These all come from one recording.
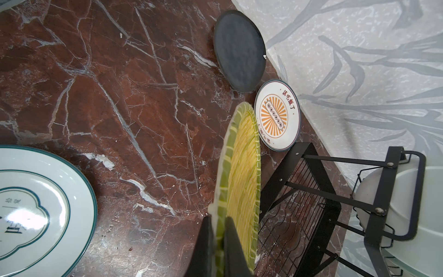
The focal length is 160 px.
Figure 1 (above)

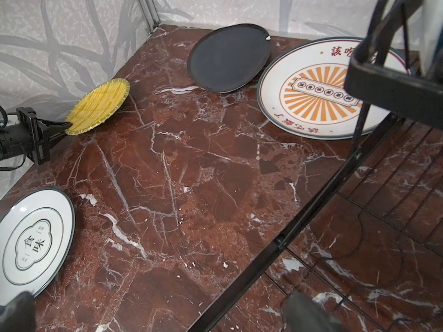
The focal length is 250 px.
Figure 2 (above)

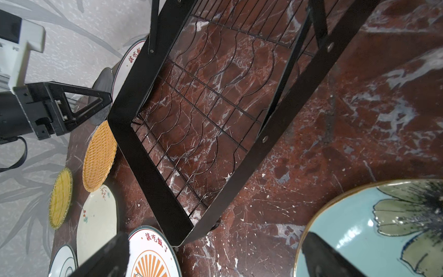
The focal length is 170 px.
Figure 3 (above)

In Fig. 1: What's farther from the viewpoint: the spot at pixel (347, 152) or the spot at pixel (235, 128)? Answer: Probably the spot at pixel (347, 152).
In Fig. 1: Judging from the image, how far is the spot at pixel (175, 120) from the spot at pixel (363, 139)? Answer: Best guess: 25.2in.
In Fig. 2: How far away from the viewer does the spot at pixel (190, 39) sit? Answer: The depth is 24.5in.
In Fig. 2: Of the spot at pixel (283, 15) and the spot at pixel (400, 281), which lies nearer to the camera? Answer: It's the spot at pixel (400, 281).
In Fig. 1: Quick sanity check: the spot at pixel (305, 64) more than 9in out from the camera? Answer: yes
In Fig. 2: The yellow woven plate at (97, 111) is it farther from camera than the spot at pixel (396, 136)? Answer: yes
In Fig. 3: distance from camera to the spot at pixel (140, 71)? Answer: 13.3in or so.
